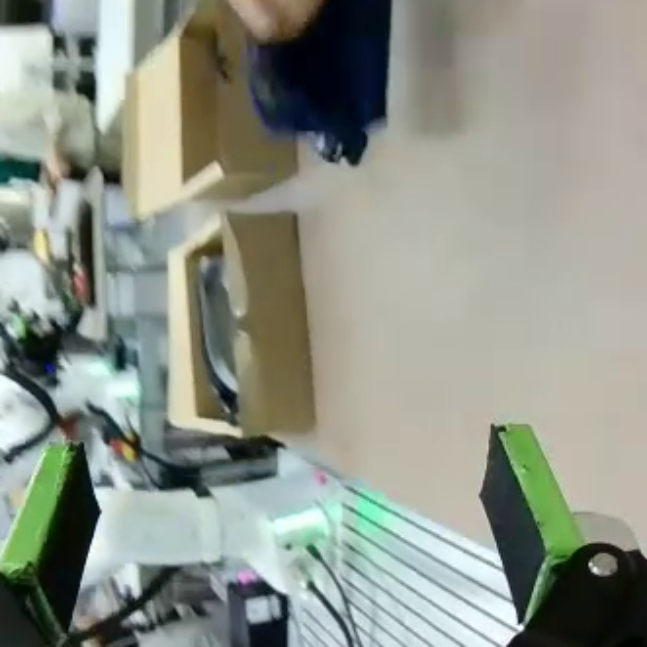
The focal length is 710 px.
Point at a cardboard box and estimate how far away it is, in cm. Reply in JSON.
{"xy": [258, 245], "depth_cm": 76.0}
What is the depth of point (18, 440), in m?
1.17
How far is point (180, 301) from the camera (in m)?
0.95
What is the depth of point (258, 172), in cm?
76.4
